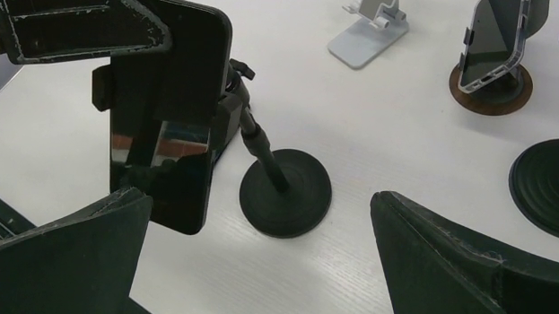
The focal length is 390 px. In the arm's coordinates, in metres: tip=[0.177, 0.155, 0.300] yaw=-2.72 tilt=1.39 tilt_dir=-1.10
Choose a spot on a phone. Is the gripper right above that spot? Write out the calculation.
Phone: pixel (493, 51)
Going straight down, the gripper lands at: (329, 298)
Offset right in the image ≈ 0.197 m
Offset up in the image ≈ 0.224 m
Image right, in the arm's axes = (cos(yaw), sin(yaw)) = (cos(-2.72), sin(-2.72)) = (-0.912, -0.409)
Image up, in the arm's axes = (-sin(yaw), cos(yaw)) = (0.409, -0.912)
Move = offset right × image right + offset up × image up = 0.197 × (-0.912, -0.409) + 0.224 × (0.409, -0.912) = (-0.088, -0.285) m
New position = tip + move = (0.177, 0.155) + (-0.088, -0.285) = (0.089, -0.130) m
Distance to move = √((-0.088)² + (-0.285)²) = 0.298 m
Lined up (within 0.02 m)? 0.298 ≥ 0.02, so no
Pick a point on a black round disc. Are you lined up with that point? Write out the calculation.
Black round disc: pixel (285, 213)
Going straight down, the gripper lands at: (329, 298)
Offset right in the image ≈ -0.043 m
Offset up in the image ≈ 0.095 m
Image right, in the arm's axes = (cos(yaw), sin(yaw)) = (cos(-2.72), sin(-2.72)) = (-0.912, -0.409)
Image up, in the arm's axes = (-sin(yaw), cos(yaw)) = (0.409, -0.912)
Move = offset right × image right + offset up × image up = -0.043 × (-0.912, -0.409) + 0.095 × (0.409, -0.912) = (0.078, -0.069) m
New position = tip + move = (0.177, 0.155) + (0.078, -0.069) = (0.255, 0.086) m
Distance to move = √(0.078² + (-0.069)²) = 0.104 m
Lined up (within 0.02 m)? 0.104 ≥ 0.02, so no
